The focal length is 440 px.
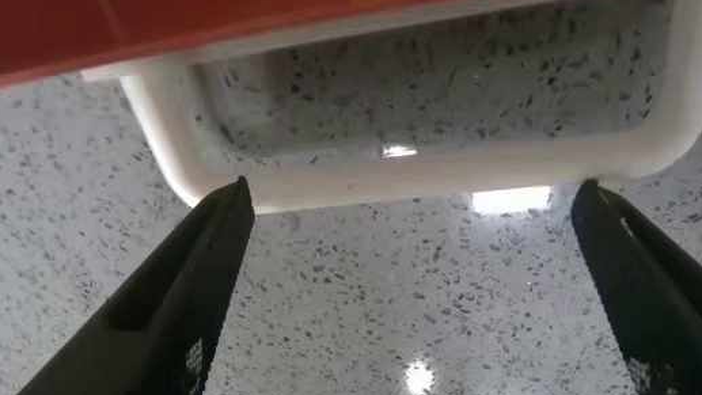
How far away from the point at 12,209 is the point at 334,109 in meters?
0.157

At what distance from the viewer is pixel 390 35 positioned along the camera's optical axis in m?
0.141

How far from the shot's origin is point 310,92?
15.4cm

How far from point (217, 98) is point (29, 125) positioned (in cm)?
8.2

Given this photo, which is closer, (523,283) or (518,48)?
(518,48)

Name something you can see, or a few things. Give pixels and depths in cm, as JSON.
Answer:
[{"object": "white loop handle", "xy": [421, 170], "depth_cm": 12.2}]

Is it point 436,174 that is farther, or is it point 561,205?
point 561,205

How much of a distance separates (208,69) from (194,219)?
75 mm

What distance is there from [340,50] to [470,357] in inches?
5.59

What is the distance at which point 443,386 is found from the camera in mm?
205

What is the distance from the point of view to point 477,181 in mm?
120

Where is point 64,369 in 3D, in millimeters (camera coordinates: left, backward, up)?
(44, -69, -27)

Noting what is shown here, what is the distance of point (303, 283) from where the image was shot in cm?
19.2

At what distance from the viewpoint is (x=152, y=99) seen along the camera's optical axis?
12.8 centimetres

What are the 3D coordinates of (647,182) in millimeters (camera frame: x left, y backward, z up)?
(-102, -145, 5)

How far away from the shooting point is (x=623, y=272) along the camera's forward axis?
9.4cm

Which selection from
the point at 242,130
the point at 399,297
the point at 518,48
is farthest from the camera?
the point at 399,297

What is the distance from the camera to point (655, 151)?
0.355ft
